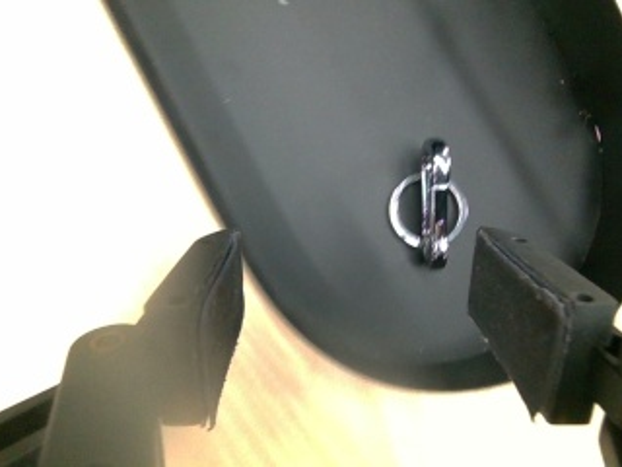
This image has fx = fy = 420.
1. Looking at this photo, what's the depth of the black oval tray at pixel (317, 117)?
Depth: 16.8 cm.
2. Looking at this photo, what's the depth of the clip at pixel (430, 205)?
Depth: 16.7 cm.
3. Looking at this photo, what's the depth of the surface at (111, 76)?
Depth: 16.5 cm.
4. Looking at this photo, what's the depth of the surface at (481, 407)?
Depth: 17.2 cm.
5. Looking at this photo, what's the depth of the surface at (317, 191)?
Depth: 16.8 cm.
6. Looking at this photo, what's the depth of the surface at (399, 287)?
Depth: 16.9 cm.
